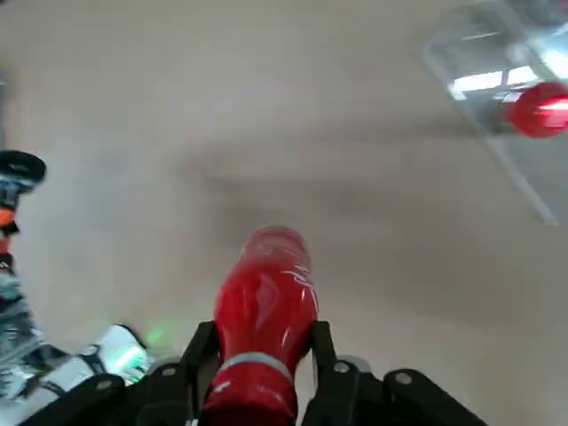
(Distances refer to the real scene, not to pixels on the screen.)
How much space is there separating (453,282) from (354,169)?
238 mm

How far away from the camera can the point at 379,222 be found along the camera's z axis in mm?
571

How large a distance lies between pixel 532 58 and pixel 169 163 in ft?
2.195

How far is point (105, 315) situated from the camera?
3.707 feet

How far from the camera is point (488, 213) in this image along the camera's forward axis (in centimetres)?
48.6

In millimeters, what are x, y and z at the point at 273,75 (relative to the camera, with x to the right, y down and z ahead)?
(-19, -237, 584)

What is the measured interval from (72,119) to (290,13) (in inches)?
26.67

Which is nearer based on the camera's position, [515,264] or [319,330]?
[319,330]

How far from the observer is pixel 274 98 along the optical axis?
59.7cm

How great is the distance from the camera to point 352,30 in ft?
1.644

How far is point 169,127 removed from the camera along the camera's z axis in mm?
736

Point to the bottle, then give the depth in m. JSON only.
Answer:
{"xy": [264, 307], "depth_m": 0.140}

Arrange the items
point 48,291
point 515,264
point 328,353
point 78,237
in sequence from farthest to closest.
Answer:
point 48,291, point 78,237, point 515,264, point 328,353

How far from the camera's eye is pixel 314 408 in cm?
8.2

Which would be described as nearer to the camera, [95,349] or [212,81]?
[212,81]

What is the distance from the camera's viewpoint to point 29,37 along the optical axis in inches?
34.81

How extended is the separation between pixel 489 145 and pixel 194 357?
1.581 ft

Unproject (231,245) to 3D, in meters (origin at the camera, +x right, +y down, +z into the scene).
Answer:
(-0.118, 0.068, 0.755)
